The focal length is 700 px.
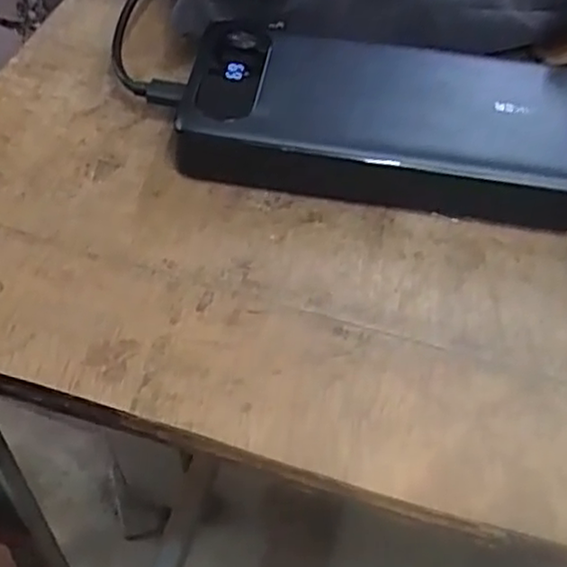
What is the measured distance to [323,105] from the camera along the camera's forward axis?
257 millimetres

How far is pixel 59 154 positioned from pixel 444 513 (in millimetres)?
189

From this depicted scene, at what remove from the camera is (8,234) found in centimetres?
24.4

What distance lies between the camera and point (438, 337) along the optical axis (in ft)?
0.76

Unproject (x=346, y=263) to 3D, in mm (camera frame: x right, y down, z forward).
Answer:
(22, -7, 250)

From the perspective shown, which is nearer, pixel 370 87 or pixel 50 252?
pixel 50 252

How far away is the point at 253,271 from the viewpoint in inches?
9.58

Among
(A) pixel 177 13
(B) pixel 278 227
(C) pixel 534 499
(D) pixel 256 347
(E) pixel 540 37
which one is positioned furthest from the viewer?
(E) pixel 540 37

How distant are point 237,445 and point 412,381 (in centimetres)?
6.0

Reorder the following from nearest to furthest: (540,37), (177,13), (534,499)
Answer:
(534,499) < (177,13) < (540,37)

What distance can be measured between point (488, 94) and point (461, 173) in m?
0.04

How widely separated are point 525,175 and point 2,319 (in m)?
0.18

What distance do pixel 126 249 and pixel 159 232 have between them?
14 millimetres

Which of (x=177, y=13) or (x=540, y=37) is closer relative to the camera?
(x=177, y=13)

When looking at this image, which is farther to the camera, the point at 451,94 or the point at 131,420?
the point at 451,94

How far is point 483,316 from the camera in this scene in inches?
9.40

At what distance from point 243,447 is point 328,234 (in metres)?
0.09

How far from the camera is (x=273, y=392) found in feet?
0.71

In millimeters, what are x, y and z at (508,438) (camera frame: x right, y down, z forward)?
(67, 47, 212)

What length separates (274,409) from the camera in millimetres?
213

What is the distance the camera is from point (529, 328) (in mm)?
239

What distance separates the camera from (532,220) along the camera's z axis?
0.26 m

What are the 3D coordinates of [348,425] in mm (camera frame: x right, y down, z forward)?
(20, 43, 211)
